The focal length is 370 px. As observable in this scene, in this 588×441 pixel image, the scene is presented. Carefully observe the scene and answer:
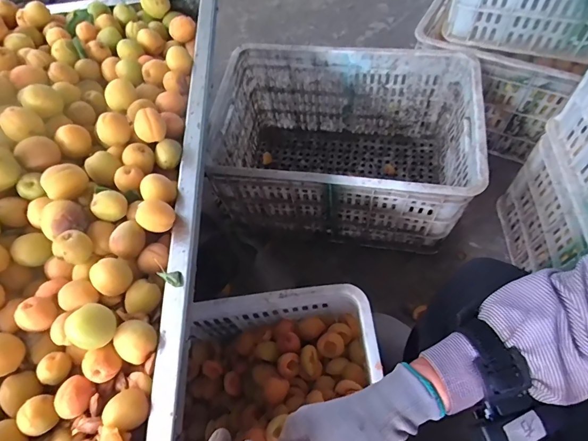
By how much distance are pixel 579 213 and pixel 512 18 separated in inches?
16.61

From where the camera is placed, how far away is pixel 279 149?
107.0cm

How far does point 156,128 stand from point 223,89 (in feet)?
1.222

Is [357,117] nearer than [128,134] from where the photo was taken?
No

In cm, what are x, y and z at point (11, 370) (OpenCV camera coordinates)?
(-27.2, 14.5, 36.0)

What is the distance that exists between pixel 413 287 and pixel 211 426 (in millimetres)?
519

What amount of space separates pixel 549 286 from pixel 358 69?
0.687 m

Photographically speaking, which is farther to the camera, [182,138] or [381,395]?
[182,138]

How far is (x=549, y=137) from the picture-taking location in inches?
26.76

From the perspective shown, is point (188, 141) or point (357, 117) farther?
point (357, 117)

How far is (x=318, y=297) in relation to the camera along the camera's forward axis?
588 mm

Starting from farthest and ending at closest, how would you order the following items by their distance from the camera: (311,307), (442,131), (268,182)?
(442,131), (268,182), (311,307)

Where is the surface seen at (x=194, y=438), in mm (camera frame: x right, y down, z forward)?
(-177, 391, 668)

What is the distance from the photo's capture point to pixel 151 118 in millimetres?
468

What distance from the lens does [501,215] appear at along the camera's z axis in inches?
34.95

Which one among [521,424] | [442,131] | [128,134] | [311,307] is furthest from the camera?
[442,131]

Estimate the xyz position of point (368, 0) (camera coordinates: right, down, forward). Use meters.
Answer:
(0.273, -0.803, 1.364)

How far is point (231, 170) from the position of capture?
704mm

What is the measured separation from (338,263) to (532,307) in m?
0.628

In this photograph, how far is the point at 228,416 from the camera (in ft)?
2.060

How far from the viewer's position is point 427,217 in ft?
2.401

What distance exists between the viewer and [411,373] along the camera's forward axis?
0.293 metres

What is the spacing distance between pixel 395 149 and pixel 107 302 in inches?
33.20
